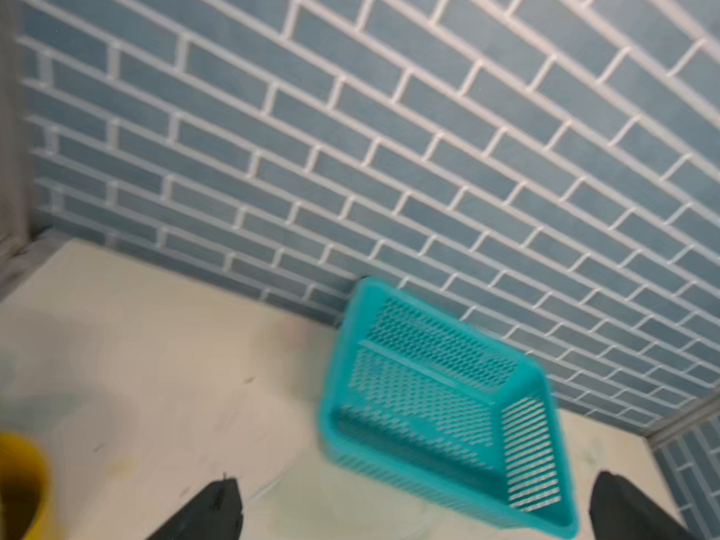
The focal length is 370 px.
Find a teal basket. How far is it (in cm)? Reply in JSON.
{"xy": [442, 376], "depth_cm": 67.1}
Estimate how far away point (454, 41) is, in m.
0.38
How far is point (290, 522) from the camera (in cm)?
41.6
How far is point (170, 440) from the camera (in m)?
0.41
